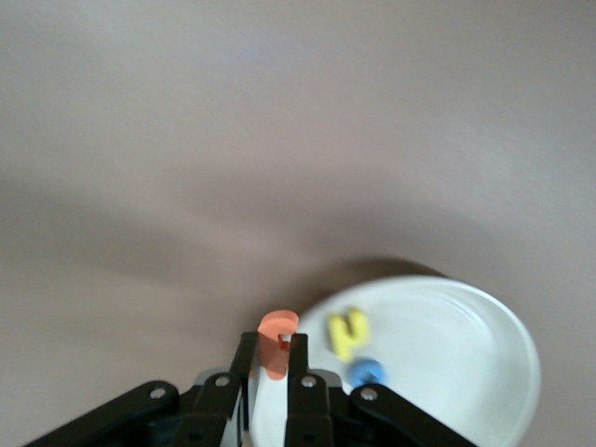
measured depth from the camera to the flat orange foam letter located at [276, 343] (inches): 6.1
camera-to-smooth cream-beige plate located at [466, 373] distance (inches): 10.4
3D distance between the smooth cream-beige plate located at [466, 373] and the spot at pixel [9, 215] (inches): 12.5
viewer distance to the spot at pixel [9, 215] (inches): 8.1
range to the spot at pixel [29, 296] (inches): 8.7
